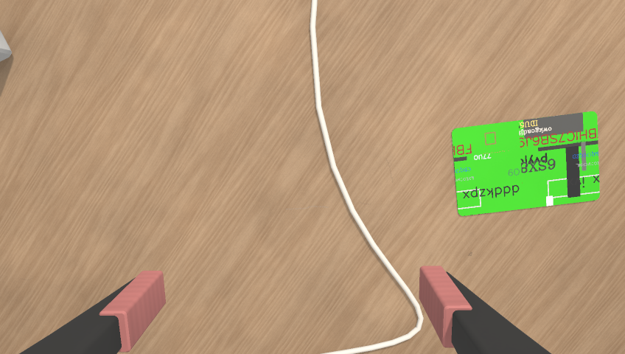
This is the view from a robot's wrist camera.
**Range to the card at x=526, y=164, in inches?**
9.7

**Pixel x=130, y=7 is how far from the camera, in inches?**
9.4

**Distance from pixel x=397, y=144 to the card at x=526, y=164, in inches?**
3.1

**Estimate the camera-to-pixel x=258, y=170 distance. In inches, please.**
9.8

